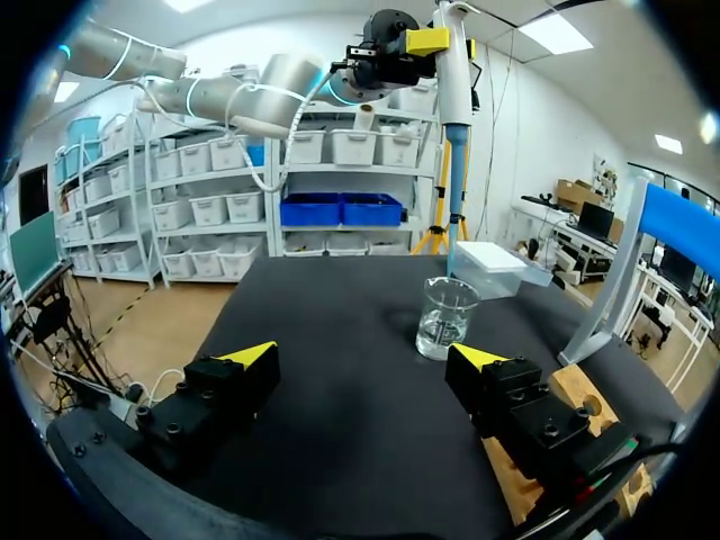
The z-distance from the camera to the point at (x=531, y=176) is 220 cm.
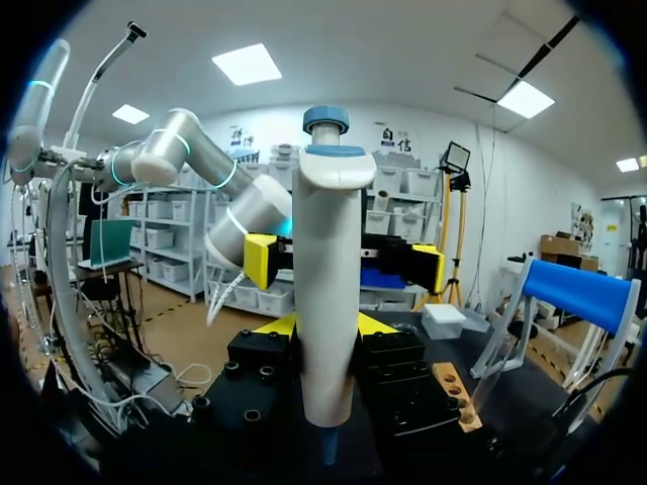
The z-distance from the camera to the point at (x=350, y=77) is 180 cm.
